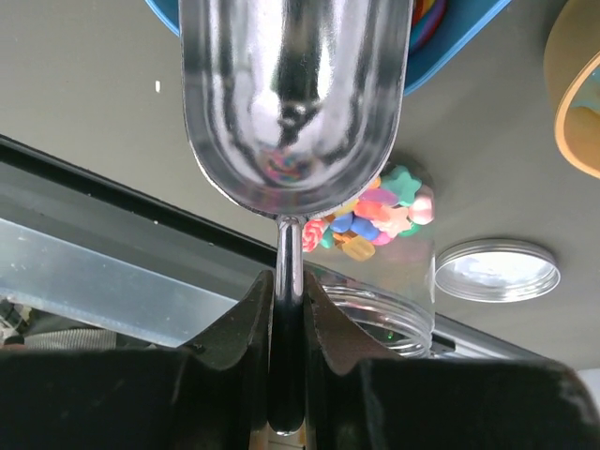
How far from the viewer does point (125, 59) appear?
0.611 ft

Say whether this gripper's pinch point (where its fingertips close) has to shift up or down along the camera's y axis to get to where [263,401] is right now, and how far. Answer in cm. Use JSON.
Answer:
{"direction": "down", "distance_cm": 2.0}

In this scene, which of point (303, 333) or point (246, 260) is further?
point (246, 260)

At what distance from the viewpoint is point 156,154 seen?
249 millimetres

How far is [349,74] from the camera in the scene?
0.102 meters

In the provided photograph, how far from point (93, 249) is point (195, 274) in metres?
0.118

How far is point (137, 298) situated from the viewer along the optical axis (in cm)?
54.6

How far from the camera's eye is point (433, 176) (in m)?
0.216

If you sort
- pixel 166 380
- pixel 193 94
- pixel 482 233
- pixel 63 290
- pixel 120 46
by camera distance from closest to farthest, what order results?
pixel 166 380, pixel 193 94, pixel 120 46, pixel 482 233, pixel 63 290

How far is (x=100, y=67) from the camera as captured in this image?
0.193 meters

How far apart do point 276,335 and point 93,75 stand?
184 mm

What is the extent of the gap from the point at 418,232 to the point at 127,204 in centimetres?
24.5

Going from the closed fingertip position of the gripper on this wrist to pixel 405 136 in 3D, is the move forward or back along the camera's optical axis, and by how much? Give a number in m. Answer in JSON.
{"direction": "forward", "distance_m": 0.045}

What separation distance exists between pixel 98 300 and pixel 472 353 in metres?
0.562

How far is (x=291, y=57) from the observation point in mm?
98

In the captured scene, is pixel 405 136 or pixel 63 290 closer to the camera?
pixel 405 136

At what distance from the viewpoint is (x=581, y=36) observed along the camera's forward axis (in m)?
0.111

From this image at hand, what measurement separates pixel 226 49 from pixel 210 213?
0.702 ft

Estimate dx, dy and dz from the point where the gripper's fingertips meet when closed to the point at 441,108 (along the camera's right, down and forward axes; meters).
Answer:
(0.071, -0.077, 0.026)

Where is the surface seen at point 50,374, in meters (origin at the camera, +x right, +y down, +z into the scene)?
(-0.022, 0.013, 0.033)

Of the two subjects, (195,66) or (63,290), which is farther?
(63,290)

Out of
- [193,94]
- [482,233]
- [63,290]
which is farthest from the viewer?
[63,290]

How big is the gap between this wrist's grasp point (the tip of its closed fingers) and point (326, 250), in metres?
0.100

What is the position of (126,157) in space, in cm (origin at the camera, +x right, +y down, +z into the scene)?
(-12.3, -5.0, 25.8)

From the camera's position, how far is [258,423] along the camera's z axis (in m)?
0.075

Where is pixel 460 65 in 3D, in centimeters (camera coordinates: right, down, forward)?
(6.9, -6.9, 15.5)

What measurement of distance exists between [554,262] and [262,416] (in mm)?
254
